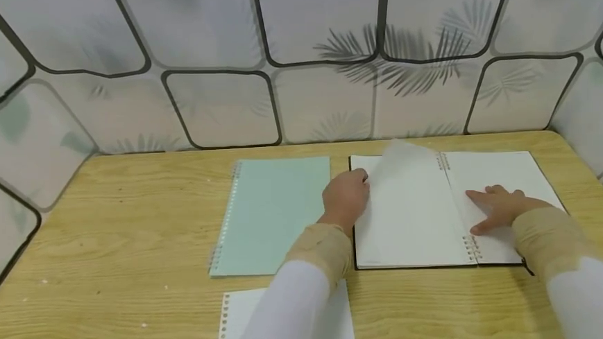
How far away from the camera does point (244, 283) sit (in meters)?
0.502

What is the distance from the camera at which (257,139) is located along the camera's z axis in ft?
2.307

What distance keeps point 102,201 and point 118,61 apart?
0.896 ft

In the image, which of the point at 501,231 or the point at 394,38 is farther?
the point at 394,38

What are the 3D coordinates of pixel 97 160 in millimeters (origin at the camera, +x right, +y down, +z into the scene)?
(-405, -21, 715)

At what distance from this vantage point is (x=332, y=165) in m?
0.643

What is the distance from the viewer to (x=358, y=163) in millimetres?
642

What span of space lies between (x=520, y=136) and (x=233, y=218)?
60.6cm

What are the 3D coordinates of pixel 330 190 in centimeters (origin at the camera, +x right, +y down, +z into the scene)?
(4.6, 3.7, 52.1)

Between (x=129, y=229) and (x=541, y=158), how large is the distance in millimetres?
763

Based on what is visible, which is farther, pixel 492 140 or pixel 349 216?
pixel 492 140

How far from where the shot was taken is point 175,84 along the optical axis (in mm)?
617

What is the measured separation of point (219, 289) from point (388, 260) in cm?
25.2

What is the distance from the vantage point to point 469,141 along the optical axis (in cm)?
66.2

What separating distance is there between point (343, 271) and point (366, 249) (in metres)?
0.116

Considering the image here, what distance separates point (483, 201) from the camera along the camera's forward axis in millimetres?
524

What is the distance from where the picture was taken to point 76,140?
2.228 feet

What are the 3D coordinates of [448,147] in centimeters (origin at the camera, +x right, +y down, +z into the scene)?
(29.8, -5.0, 64.6)

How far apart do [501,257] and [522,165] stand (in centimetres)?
23.7

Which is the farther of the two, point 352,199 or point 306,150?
point 306,150

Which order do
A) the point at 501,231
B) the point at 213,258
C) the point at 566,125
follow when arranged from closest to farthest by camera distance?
the point at 501,231 < the point at 213,258 < the point at 566,125

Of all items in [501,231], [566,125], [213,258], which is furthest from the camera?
[566,125]

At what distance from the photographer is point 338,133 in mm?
698
